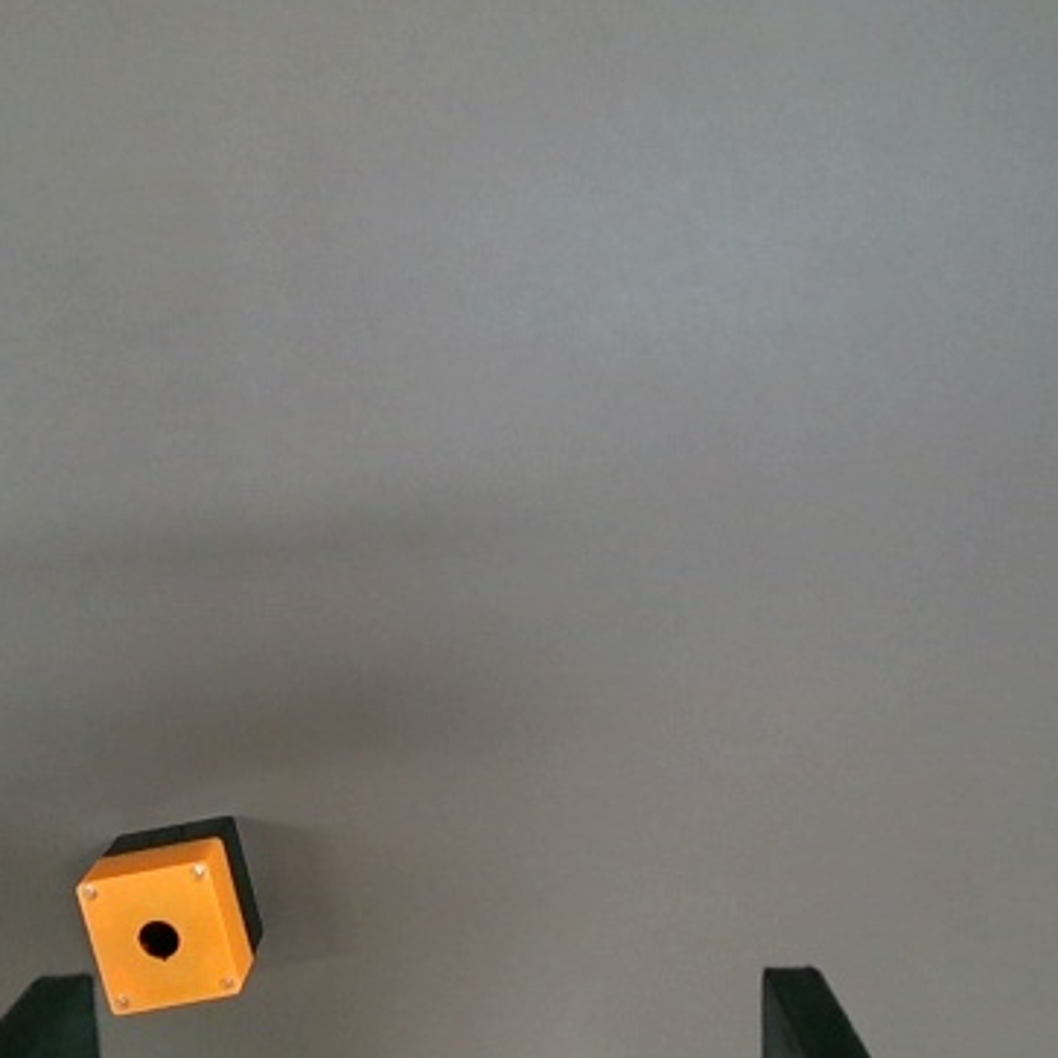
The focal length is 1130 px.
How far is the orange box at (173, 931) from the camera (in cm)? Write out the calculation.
True span ~ 9.5 cm
Opposite edges: (154, 832), (188, 1001)
Apparent span = sqrt((188 - 154)**2 + (1001 - 832)**2) = 172 px
Distance from the camera = focal length * true span / apparent span = 1130 * 9.5 / 172 = 62.4 cm
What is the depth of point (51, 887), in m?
0.67
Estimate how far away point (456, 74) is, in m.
0.57
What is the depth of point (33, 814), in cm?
65.7
